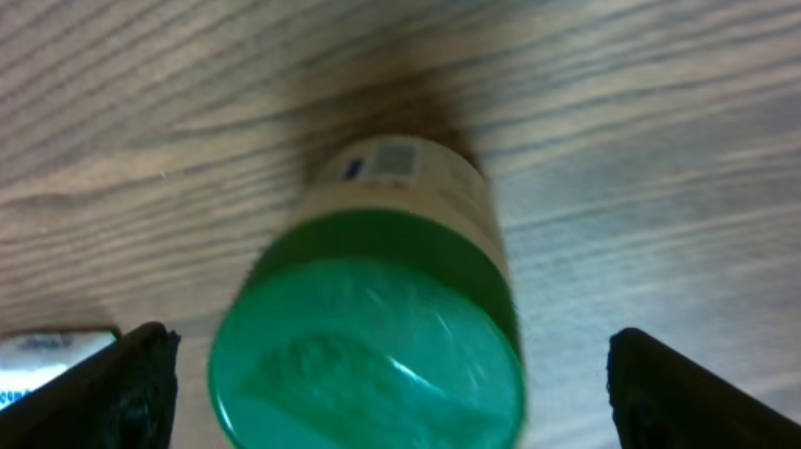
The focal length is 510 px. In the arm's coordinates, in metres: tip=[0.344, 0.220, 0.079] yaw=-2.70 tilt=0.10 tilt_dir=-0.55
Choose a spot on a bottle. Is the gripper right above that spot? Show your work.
Bottle: pixel (366, 356)
Spot straight below the gripper: (403, 352)
Error right in the picture ≈ -0.006 m
Error up in the picture ≈ 0.002 m
Picture right, in the arm's axes = (cos(yaw), sin(yaw)) = (cos(-2.70), sin(-2.70)) = (-0.904, -0.427)
Picture up, in the arm's axes = (-sin(yaw), cos(yaw)) = (0.427, -0.904)
Move = error right × picture right + error up × picture up = -0.006 × (-0.904, -0.427) + 0.002 × (0.427, -0.904) = (0.006, 0.001) m
New position = tip + move = (0.344, 0.220) + (0.006, 0.001) = (0.350, 0.221) m
Distance to move = √(0.006² + 0.001²) = 0.006 m
Lined up (within 0.02 m)? 0.006 < 0.02, so yes
